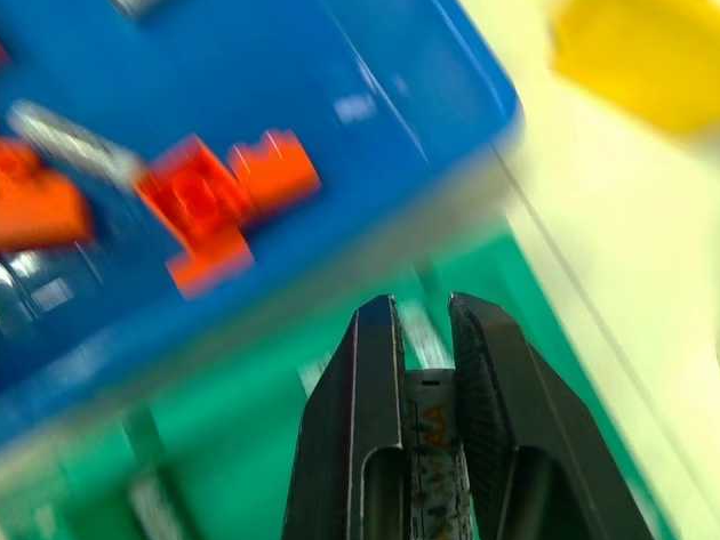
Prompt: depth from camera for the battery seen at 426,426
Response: 8 centimeters

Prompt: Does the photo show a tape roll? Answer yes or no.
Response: No

